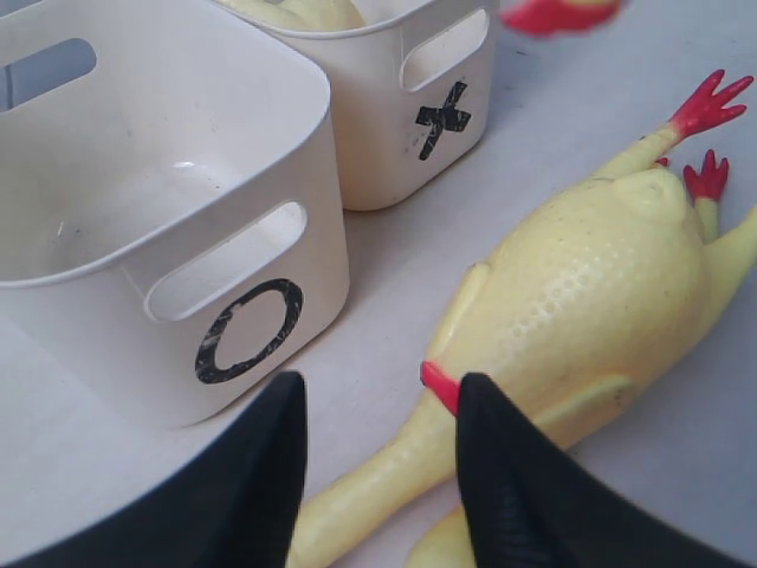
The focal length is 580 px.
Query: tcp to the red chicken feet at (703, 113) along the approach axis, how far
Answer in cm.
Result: 20.4 cm from the fingertips.
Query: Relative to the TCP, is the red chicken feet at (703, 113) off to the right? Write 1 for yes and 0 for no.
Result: 1
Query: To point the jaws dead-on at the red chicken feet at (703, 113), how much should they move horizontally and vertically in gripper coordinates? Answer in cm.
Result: It's 16.4 cm to the right and 3.6 cm up in the gripper's frame.
